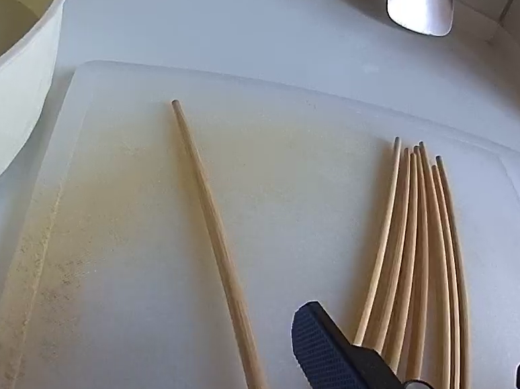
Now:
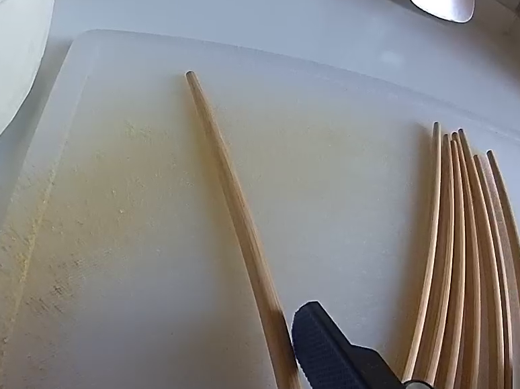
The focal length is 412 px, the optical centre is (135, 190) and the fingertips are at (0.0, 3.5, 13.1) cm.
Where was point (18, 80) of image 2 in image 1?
[31, 110]
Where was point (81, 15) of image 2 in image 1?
[82, 45]
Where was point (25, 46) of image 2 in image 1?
[37, 83]
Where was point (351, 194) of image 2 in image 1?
[311, 203]
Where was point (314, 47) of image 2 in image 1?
[291, 70]
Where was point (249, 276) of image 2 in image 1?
[221, 278]
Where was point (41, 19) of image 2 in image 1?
[49, 57]
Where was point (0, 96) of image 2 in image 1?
[17, 125]
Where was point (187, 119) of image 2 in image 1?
[171, 141]
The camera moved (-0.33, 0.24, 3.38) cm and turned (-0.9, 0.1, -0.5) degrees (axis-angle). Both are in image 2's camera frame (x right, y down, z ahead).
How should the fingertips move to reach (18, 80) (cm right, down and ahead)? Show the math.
Match in image 1: (31, 110)
Lens distortion: too large to triangulate
Depth by eye ≈ 15.1 cm
Right of the camera ≈ -4.5 cm
Down from the camera ≈ -4.3 cm
Offset = (right, down, depth) − fingertips = (-4.5, -4.3, 15.1) − (0.0, 3.5, 13.1) = (-4.5, -7.8, 2.0) cm
If I closed now, would that point be between the fingertips? no
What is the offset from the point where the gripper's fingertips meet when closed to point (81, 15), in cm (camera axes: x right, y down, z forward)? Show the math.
Match in image 1: (82, 45)
Lens distortion: too large to triangulate
Depth by eye ≈ 23.5 cm
Right of the camera ≈ -3.3 cm
Down from the camera ≈ -10.8 cm
Offset = (right, down, depth) − fingertips = (-3.3, -10.8, 23.5) − (0.0, 3.5, 13.1) = (-3.3, -14.3, 10.4) cm
If I closed now, would that point be between the fingertips? no
